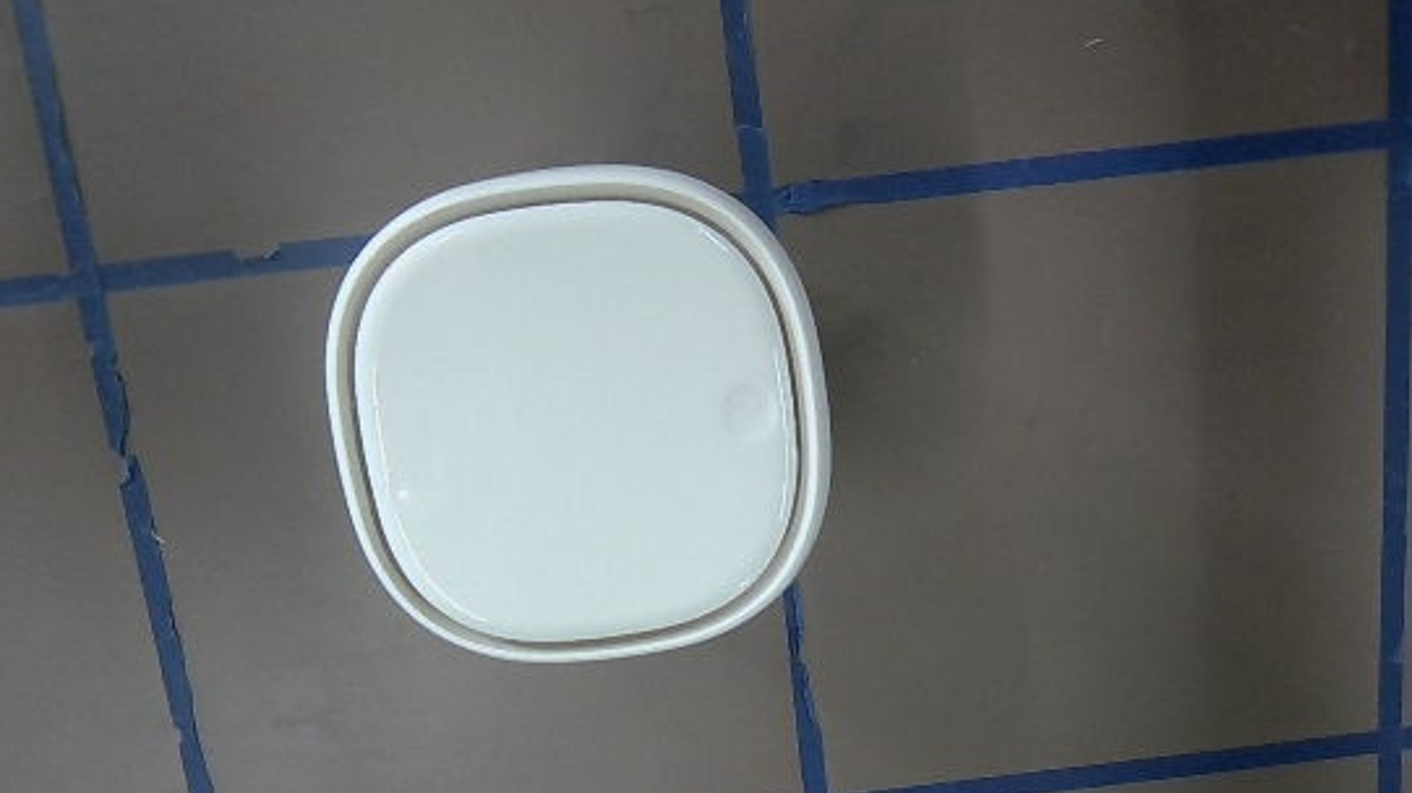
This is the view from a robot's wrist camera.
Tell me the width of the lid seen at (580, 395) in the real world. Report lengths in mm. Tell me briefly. The lid seen at (580, 395) is approximately 130 mm in width.
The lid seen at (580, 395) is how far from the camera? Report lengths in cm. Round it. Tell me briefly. From the viewpoint of this photo, the lid seen at (580, 395) is 32 cm away.
